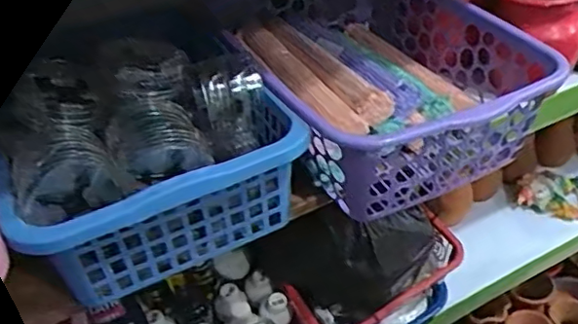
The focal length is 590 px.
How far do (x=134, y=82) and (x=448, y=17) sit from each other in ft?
1.562

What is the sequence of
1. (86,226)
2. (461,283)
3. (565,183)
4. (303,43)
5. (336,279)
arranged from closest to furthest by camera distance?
(86,226) < (303,43) < (336,279) < (461,283) < (565,183)

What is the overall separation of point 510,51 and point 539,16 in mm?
89

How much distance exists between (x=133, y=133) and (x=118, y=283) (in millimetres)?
163

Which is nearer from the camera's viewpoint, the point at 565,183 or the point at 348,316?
the point at 348,316

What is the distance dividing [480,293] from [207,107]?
71.8 centimetres

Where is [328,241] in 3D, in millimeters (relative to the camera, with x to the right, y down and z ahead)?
(62, 124, 914)

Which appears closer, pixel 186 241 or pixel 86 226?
pixel 86 226

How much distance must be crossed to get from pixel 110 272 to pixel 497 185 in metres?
0.932

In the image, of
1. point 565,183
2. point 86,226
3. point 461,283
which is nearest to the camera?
point 86,226

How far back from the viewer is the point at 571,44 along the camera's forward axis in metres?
0.809

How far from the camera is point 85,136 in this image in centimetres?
58.4

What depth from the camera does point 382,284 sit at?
0.910m

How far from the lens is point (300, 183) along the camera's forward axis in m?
0.729

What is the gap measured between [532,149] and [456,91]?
1.943 ft

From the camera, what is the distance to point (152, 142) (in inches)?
22.23

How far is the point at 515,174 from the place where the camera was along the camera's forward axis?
1294 millimetres

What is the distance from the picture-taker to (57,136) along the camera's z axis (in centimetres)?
57.1

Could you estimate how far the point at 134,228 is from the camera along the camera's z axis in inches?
22.55

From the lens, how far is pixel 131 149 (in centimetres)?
57.0

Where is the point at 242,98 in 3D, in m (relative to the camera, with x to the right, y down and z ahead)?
(-0.052, -0.071, 0.663)

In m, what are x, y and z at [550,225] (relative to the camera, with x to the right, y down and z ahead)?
(0.539, 0.131, 1.217)

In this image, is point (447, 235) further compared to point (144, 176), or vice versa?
point (447, 235)
